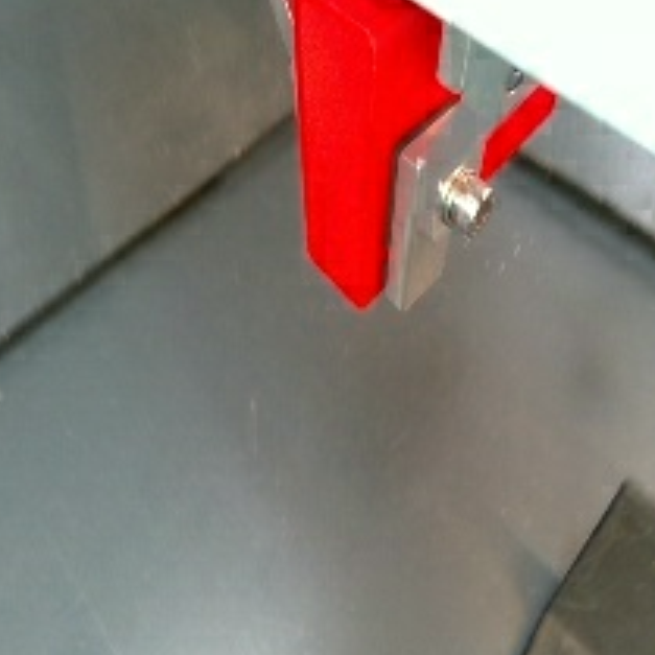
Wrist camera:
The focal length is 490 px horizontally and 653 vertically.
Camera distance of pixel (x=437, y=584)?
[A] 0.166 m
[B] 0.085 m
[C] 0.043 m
A
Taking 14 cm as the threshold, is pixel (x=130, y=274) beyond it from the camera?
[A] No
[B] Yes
B
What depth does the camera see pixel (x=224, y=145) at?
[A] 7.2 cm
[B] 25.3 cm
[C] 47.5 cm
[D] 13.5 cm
B
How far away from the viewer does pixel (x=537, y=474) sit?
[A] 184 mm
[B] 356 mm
A
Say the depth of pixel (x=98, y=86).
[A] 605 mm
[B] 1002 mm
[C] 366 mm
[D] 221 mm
D
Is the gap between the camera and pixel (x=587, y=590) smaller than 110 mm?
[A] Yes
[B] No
B
